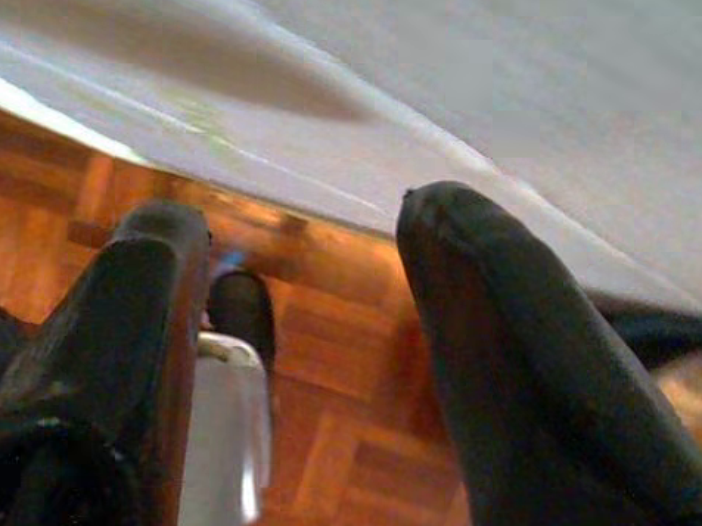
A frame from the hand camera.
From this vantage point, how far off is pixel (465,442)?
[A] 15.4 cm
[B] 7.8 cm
B
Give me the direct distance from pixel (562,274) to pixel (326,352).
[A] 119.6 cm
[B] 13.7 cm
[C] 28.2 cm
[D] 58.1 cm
D
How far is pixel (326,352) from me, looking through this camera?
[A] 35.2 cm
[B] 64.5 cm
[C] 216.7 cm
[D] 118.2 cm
B
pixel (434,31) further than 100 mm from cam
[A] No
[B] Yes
A
